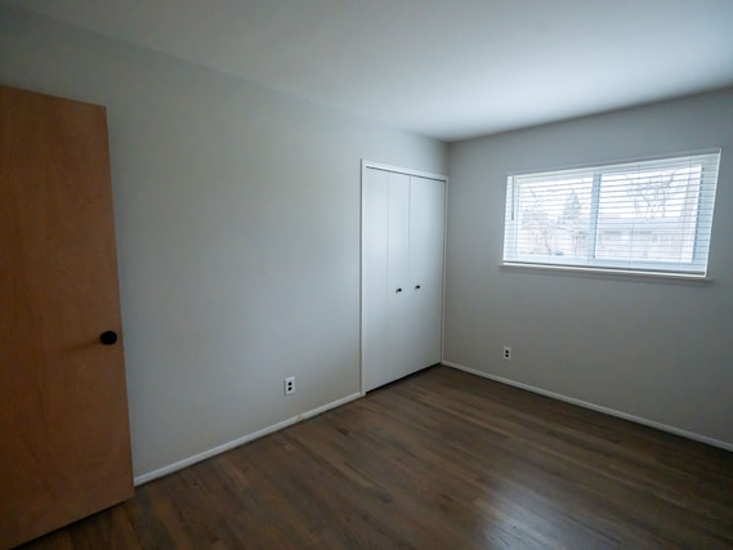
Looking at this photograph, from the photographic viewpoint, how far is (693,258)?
2494 millimetres

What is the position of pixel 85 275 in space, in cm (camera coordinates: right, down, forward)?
(-137, 0, 177)

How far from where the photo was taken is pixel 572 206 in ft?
10.1

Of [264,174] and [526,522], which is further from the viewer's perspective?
[264,174]

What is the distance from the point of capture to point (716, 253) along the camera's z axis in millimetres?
2370

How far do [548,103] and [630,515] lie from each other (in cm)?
268

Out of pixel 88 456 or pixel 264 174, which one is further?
pixel 264 174

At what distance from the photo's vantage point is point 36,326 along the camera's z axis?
5.46 ft

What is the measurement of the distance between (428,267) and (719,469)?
2.61 m

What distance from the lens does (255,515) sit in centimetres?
187

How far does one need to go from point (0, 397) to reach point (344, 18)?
90.1 inches

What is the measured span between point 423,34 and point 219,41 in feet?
3.47

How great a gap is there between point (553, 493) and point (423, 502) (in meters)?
0.76

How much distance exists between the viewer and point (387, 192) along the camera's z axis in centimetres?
329

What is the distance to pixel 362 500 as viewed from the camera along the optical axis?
1.97 metres

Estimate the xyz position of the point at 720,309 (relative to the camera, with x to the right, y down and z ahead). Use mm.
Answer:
(2434, 238, 2379)

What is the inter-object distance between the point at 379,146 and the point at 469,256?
4.94 feet

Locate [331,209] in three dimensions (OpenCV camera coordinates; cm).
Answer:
(-28, -53, 288)

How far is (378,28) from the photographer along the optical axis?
67.6 inches

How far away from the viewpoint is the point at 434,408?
304cm

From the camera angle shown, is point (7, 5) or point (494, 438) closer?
point (7, 5)
